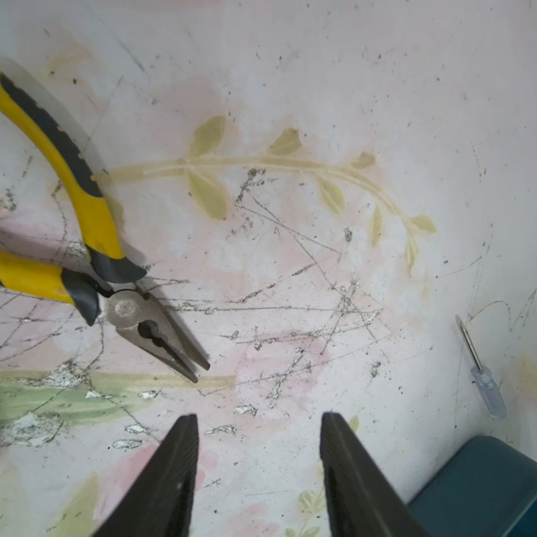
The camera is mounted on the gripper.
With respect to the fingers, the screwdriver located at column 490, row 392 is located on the right.
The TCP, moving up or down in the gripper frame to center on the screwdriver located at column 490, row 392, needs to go 17.0 cm down.
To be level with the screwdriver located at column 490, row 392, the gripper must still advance 16.3 cm.
